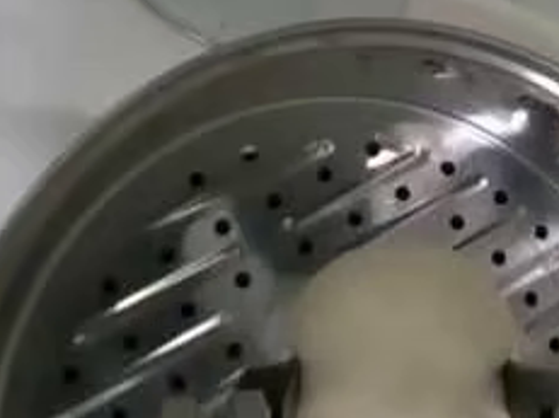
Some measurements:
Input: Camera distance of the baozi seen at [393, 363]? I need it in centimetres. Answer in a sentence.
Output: By my estimate, the baozi seen at [393, 363] is 22 centimetres from the camera.
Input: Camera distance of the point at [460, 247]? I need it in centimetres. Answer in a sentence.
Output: By my estimate, the point at [460, 247] is 34 centimetres from the camera.
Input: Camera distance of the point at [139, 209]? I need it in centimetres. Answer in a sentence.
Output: By my estimate, the point at [139, 209] is 32 centimetres from the camera.
